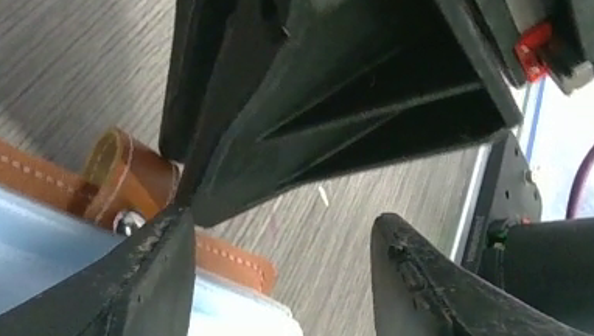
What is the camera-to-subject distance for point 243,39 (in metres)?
0.114

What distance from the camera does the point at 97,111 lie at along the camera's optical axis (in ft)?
0.594

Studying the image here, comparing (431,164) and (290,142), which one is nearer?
(290,142)

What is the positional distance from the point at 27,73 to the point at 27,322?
3.93 inches

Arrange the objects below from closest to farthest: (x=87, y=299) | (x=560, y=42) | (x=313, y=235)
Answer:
1. (x=87, y=299)
2. (x=560, y=42)
3. (x=313, y=235)

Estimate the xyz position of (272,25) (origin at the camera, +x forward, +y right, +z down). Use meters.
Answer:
(0.103, -0.004, -0.022)

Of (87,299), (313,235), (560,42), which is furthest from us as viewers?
(313,235)

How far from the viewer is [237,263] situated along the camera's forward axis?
17.9 centimetres

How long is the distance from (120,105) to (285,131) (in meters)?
0.072

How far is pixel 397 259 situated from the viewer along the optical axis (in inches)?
4.28

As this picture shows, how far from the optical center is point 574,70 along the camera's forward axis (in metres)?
0.122

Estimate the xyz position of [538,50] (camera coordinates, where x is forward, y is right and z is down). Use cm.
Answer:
(12.4, 4.5, -2.2)

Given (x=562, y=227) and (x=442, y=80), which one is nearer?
(x=442, y=80)

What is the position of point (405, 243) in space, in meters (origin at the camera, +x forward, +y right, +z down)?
(0.116, 0.018, 0.013)

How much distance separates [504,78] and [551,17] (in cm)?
1.5

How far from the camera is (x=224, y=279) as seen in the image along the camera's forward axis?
6.74 inches

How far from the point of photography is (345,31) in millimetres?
117

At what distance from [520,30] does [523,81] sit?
0.015 m

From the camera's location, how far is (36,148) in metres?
0.165

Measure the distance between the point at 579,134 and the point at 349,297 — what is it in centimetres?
37.4

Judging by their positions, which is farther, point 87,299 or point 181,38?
point 181,38

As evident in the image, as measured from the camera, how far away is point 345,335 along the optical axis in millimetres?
265
